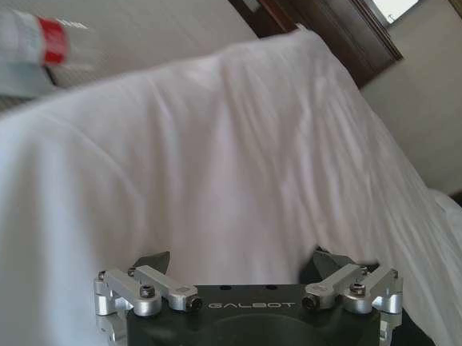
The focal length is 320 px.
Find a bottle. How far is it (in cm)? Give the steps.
Location: (11, 37)
Edge pixels: (28, 62), (37, 16)
Size in pixels = √((37 − 28)² + (62 − 16)²) = 47 px
Real size ≈ 5.9 cm
Depth = focal length × real size / size in pixels = 320 × 5.9 / 47 = 40.2 cm
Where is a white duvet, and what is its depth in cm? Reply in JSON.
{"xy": [235, 159], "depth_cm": 33.2}
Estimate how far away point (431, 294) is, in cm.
60.0
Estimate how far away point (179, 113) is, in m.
0.302
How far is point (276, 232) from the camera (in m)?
0.323
